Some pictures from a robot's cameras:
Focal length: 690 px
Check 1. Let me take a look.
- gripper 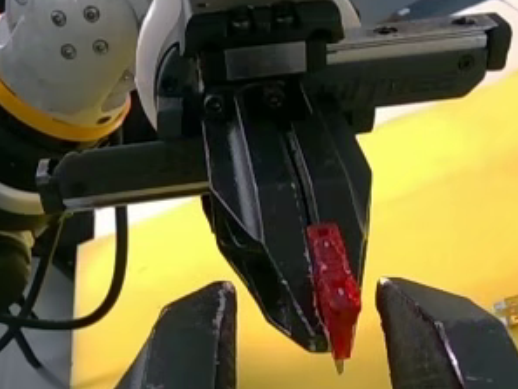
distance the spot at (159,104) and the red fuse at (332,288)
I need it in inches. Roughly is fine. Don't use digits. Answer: Three inches.
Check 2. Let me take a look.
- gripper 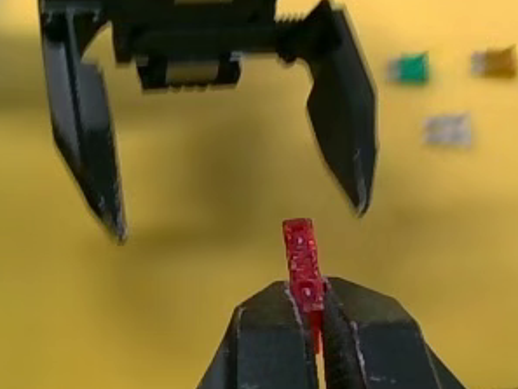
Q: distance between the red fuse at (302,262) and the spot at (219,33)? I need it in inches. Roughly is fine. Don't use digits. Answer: Six inches.
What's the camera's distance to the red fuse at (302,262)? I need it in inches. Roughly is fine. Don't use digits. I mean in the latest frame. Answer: Four inches.
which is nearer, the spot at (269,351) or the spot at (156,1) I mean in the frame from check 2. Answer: The spot at (269,351).
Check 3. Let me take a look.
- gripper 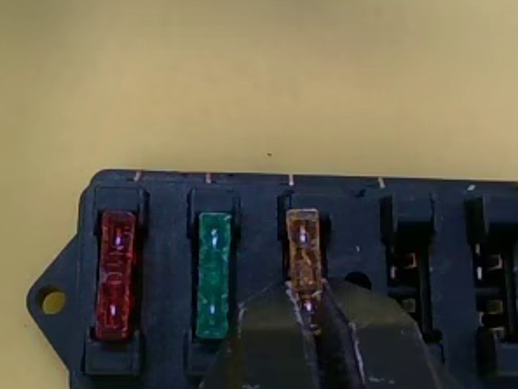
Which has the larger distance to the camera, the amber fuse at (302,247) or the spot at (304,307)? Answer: The amber fuse at (302,247).
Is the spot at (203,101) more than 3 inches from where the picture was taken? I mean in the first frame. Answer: Yep.
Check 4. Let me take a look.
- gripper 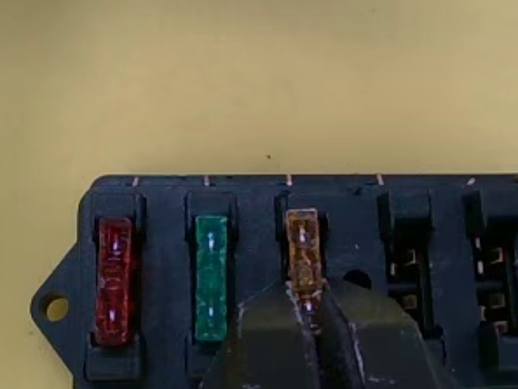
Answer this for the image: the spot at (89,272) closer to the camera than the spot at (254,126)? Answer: Yep.
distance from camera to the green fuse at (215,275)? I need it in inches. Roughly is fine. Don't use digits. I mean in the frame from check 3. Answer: Four inches.
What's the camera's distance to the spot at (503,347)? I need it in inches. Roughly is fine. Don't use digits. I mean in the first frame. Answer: Three inches.
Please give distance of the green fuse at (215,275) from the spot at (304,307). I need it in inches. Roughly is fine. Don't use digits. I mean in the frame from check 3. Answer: One inch.
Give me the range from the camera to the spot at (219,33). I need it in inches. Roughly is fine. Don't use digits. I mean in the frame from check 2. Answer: Nine inches.
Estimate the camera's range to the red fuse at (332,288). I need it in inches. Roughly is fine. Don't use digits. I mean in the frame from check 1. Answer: Four inches.
